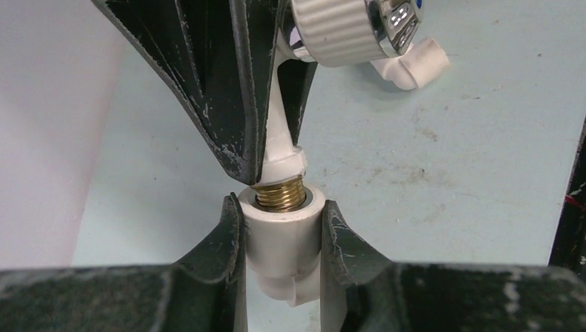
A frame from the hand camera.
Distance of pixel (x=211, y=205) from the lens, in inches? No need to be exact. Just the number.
17

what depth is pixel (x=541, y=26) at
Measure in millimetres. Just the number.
249

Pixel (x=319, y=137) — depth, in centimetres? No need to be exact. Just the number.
35

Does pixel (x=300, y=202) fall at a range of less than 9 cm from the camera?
No

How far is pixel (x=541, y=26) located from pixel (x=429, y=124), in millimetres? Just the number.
109

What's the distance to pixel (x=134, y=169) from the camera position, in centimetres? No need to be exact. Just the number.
55

